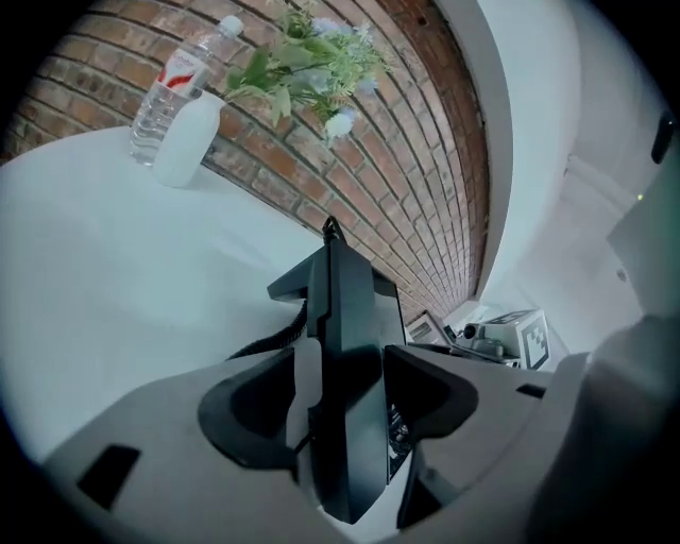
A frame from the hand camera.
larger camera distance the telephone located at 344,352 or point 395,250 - point 395,250
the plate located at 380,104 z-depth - plate not found
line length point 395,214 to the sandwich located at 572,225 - no sandwich visible
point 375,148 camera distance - 337 mm
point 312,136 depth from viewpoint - 279 mm
